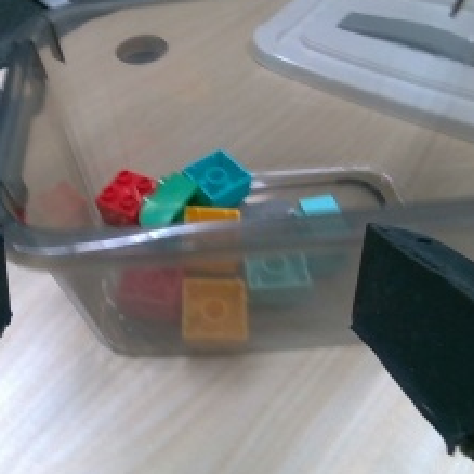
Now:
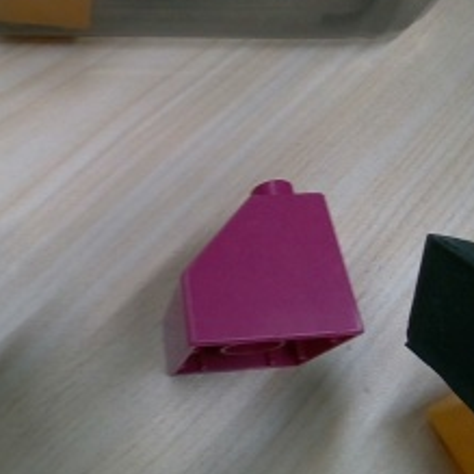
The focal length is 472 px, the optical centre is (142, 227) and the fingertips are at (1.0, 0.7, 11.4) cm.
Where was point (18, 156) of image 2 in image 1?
[213, 440]
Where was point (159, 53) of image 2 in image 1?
[285, 354]
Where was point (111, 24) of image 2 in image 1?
[256, 345]
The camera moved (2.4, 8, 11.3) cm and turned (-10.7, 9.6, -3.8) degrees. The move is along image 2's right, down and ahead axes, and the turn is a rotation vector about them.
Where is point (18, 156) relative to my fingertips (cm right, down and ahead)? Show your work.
Same point in image 1: (213, 440)
Lens distortion: small
Without the rotation = (213, 440) rotated by (10.7, -9.6, 3.8) degrees = (121, 341)
Disparity in y = 341 − 156 = 185 px
Pixels from centre = 341 − 227 = 114 px
Depth = (focal length × move down − pixels from centre × move ahead) ÷ disparity = (472 × 8 − 114 × 11.3) ÷ 185 = (3776 − 1288.2) ÷ 185 = 2487.8 ÷ 185 = 13.4 cm
Right of the camera = (x − centre x) × depth ÷ focal length = (18 − 142) × 13.4 ÷ 472 = -3.5 cm
Down from the camera = (y − centre y) × depth ÷ focal length = (156 − 227) × 13.4 ÷ 472 = -2.0 cm
From the fingertips = (right, down, depth) − fingertips = (-3.5, -2.0, 13.4) − (1.0, 0.7, 11.4) = (-4.5, -2.7, 2.0) cm
Is that point where the fingertips would close? no
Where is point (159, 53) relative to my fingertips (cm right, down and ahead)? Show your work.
Same point in image 1: (285, 354)
Lens distortion: small
Without the rotation = (285, 354) rotated by (10.7, -9.6, 3.8) degrees = (194, 266)
Disparity in y = 266 − 53 = 213 px
Pixels from centre = 266 − 227 = 39 px
Depth = (focal length × move down − pixels from centre × move ahead) ÷ disparity = (472 × 8 − 39 × 11.3) ÷ 213 = (3776 − 440.7) ÷ 213 = 3335.3 ÷ 213 = 15.7 cm
Right of the camera = (x − centre x) × depth ÷ focal length = (159 − 142) × 15.7 ÷ 472 = 0.6 cm
Down from the camera = (y − centre y) × depth ÷ focal length = (53 − 227) × 15.7 ÷ 472 = -5.8 cm
From the fingertips = (right, down, depth) − fingertips = (0.6, -5.8, 15.7) − (1.0, 0.7, 11.4) = (-0.4, -6.5, 4.3) cm
Is that point where the fingertips would close? no
